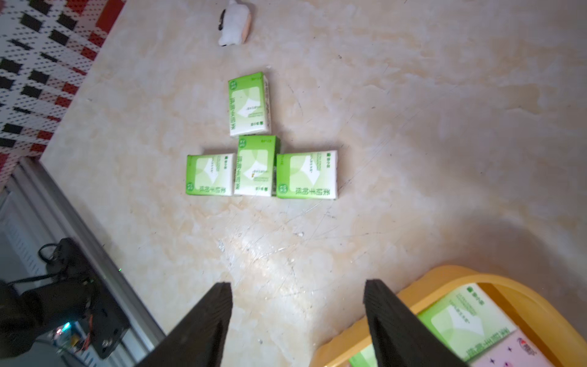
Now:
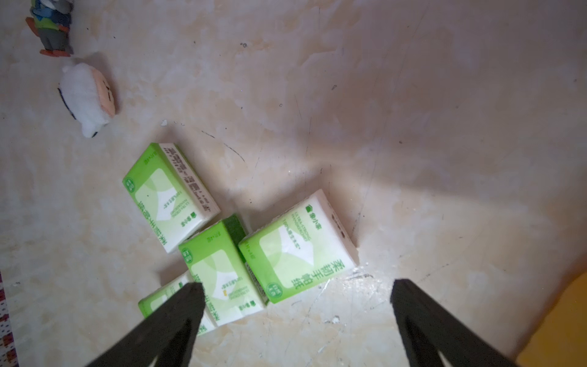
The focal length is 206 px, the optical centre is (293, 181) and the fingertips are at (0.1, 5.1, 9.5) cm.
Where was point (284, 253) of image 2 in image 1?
[301, 170]
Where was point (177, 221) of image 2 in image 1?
[249, 121]
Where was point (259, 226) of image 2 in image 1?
[292, 152]
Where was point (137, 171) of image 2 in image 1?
[242, 80]
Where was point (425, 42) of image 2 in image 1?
[428, 114]
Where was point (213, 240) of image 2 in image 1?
[264, 142]
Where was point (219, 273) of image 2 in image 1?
[256, 162]
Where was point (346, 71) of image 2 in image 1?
[384, 104]
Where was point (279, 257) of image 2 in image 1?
[297, 171]
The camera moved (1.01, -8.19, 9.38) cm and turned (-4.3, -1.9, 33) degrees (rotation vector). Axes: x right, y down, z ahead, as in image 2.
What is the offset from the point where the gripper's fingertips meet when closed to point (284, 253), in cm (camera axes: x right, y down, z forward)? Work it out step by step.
Match in image 1: (301, 170)
Lens distortion: small
Without the rotation = (301, 170) rotated by (4.3, 1.9, -33) degrees = (296, 151)
Disparity in y = 151 - 253 = -102 px
Pixels from centre = 151 - 181 = -30 px
Depth = (focal length * move down - pixels from centre * move ahead) / disparity = (206 * (-8.19) - (-30) * 9.38) / (-102) = (-1687.14 - (-281.4)) / (-102) = -1405.74 / (-102) = 13.8 cm
Right of the camera ≈ -0.6 cm
Down from the camera ≈ 4.5 cm
From the fingertips = (right, down, depth) - fingertips = (-0.6, 4.5, 13.8) - (0.1, 5.1, 9.5) = (-0.7, -0.6, 4.3) cm
Would closing now pinch that exact spot? no
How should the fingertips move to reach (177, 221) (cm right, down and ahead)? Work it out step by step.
Match in image 1: (249, 121)
Lens distortion: small, but non-square pixels can throw off triangulation
Depth by eye ≈ 16.9 cm
Right of the camera ≈ -9.5 cm
Down from the camera ≈ 3.1 cm
From the fingertips = (right, down, depth) - fingertips = (-9.5, 3.1, 16.9) - (0.1, 5.1, 9.5) = (-9.6, -2.0, 7.4) cm
Would closing now pinch that exact spot? no
